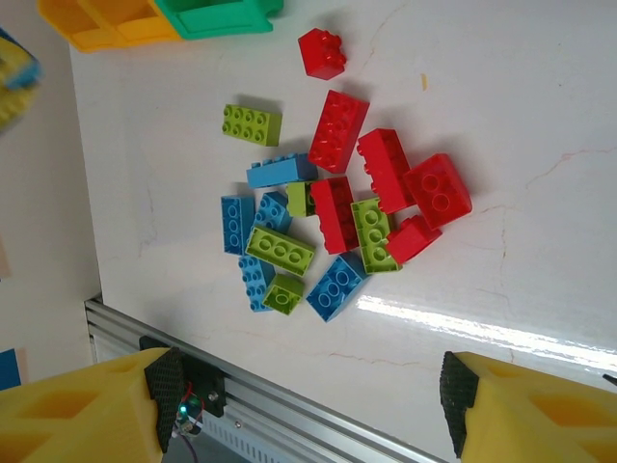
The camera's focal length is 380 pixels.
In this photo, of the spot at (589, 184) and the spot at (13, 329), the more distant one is the spot at (13, 329).
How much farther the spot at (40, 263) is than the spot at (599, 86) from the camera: 18.0 inches.
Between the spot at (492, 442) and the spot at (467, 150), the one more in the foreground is the spot at (492, 442).
